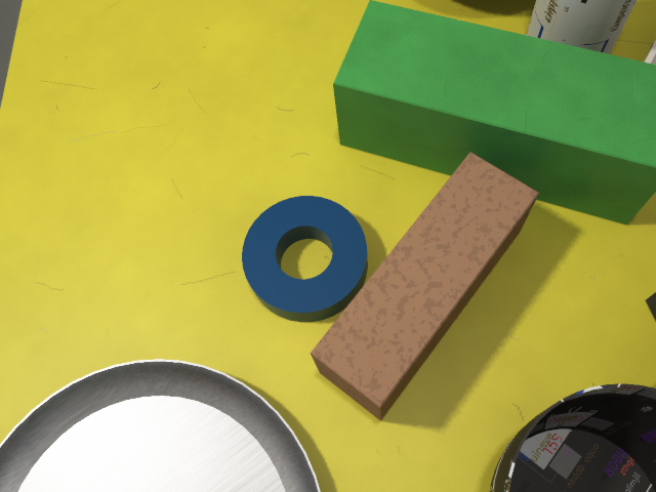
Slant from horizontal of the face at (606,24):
90°
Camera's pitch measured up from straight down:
23°
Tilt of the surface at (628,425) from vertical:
7°
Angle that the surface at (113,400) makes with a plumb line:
73°
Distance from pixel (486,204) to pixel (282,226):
113 mm
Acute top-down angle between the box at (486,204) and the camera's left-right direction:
52°
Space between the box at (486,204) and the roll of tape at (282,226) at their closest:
11 mm
